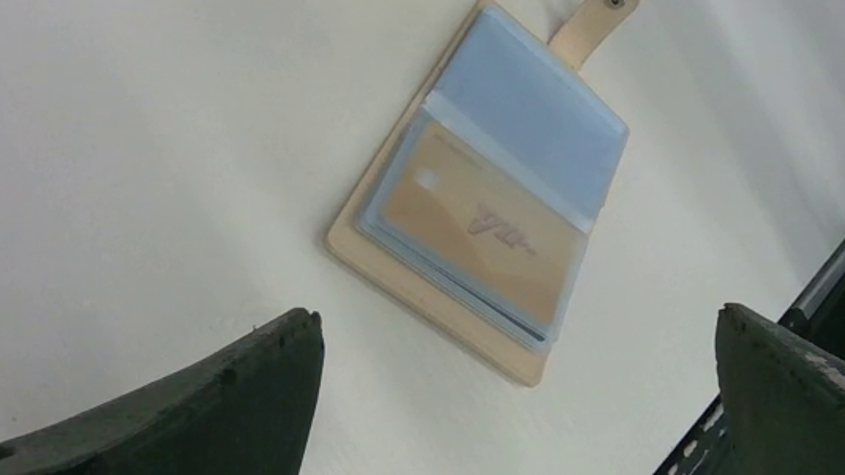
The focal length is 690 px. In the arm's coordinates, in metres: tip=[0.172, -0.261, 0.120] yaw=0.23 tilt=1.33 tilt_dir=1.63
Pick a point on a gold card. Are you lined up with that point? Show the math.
Gold card: at (471, 215)
Where the gripper would land if it went straight down: (333, 395)
Error right in the image ≈ 0.046 m
Error up in the image ≈ 0.075 m
Image right, in the arm's axes = (cos(yaw), sin(yaw)) = (cos(0.23), sin(0.23)) = (0.974, 0.228)
Image up, in the arm's axes = (-sin(yaw), cos(yaw)) = (-0.228, 0.974)
Move = error right · image right + error up · image up = 0.046 · (0.974, 0.228) + 0.075 · (-0.228, 0.974) = (0.028, 0.084) m
New position = tip + move = (0.172, -0.261) + (0.028, 0.084) = (0.200, -0.177) m
Distance to move = √(0.028² + 0.084²) = 0.089 m
Lined up (within 0.02 m)? 0.089 ≥ 0.02, so no
